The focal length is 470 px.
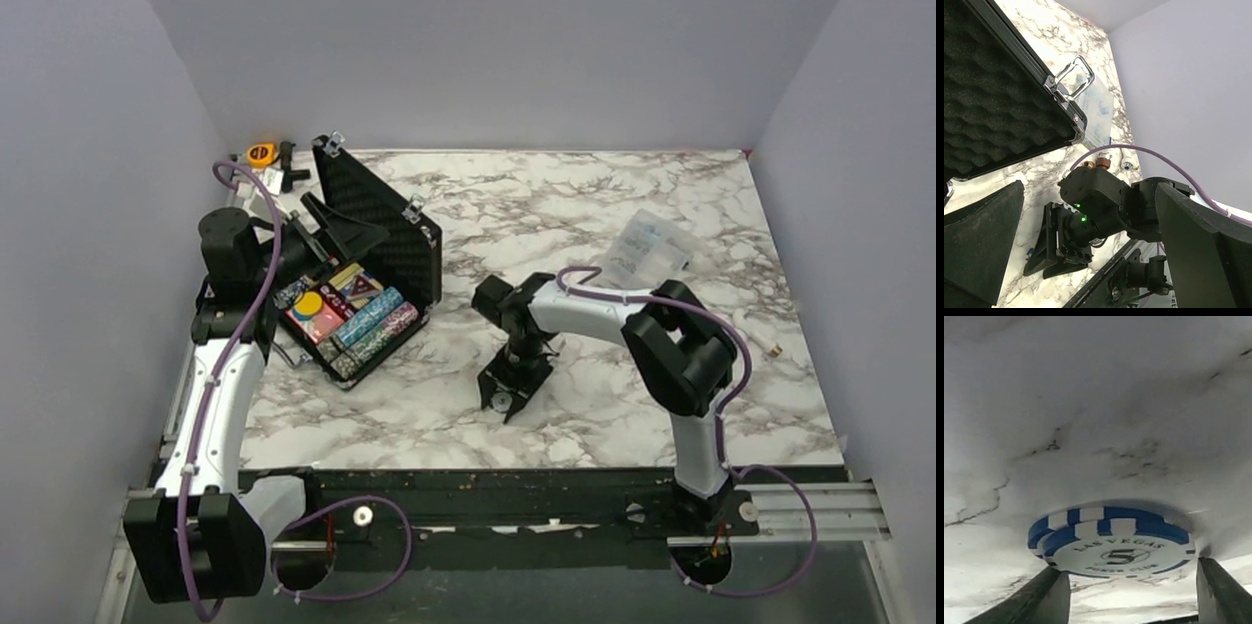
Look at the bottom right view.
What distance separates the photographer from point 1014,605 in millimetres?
102

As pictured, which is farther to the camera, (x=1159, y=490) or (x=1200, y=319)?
(x=1159, y=490)

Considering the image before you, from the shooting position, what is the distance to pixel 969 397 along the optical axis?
0.244 feet

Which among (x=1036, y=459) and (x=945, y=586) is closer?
(x=1036, y=459)

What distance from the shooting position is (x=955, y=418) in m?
0.079

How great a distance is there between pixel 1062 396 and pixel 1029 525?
0.177 ft

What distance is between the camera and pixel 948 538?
0.128 meters

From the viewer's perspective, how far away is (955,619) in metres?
0.225

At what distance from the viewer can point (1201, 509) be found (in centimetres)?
11.1

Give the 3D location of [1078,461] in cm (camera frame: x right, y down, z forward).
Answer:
(-0.3, -0.1, 9.1)

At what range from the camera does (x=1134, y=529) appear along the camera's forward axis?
0.108m

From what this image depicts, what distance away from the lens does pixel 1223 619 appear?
0.089 meters

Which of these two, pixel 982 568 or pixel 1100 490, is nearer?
pixel 1100 490

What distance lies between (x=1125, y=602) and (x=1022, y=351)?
0.152 metres

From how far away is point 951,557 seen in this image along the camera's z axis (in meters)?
0.142

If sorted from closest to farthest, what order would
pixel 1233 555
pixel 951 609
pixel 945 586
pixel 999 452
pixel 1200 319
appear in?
pixel 1200 319 < pixel 999 452 < pixel 1233 555 < pixel 945 586 < pixel 951 609

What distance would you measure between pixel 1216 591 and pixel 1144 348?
0.063m

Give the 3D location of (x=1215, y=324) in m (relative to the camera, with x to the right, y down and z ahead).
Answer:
(0.015, -0.018, 0.060)

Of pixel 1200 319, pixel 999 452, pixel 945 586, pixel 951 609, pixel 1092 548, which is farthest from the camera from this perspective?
pixel 951 609

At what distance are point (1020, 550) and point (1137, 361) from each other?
8.5cm

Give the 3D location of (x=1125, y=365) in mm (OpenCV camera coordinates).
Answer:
(4, -15, 67)

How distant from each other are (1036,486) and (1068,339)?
0.144 ft

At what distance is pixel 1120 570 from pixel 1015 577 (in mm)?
44
